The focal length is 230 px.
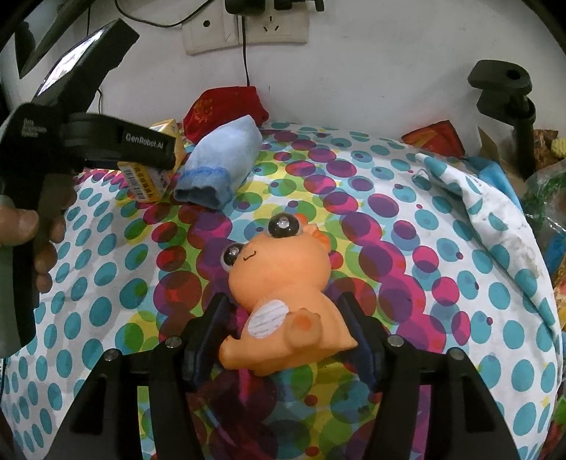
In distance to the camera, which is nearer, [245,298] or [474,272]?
[245,298]

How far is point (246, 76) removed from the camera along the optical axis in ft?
0.814

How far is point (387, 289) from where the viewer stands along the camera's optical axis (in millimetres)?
127

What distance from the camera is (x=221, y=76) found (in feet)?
0.832

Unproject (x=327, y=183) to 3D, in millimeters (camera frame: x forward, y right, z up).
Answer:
(195, 40, 41)

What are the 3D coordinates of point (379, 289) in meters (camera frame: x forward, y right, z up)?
(0.127, 0.060, -0.036)

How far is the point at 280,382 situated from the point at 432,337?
3.61 inches

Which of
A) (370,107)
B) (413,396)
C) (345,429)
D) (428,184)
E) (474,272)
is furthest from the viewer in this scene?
(370,107)

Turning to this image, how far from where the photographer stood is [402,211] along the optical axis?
17.1 centimetres

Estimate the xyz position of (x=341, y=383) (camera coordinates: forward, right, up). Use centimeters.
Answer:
(9.3, 3.0, -7.7)

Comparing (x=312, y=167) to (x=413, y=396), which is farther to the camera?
(x=312, y=167)

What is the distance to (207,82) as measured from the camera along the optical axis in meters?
0.263

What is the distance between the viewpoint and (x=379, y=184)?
0.639 ft

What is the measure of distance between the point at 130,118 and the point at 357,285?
477 millimetres

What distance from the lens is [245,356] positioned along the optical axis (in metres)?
0.071

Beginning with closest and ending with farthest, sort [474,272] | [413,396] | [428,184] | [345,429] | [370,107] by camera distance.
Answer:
[413,396]
[345,429]
[474,272]
[428,184]
[370,107]

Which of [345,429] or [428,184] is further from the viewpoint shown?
[428,184]

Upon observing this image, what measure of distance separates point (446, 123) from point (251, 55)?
255mm

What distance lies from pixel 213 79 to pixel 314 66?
5.61 inches

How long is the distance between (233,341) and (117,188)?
0.245 metres

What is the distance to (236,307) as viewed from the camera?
0.406 ft

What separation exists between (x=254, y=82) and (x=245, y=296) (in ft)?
0.908

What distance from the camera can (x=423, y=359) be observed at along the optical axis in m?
0.062
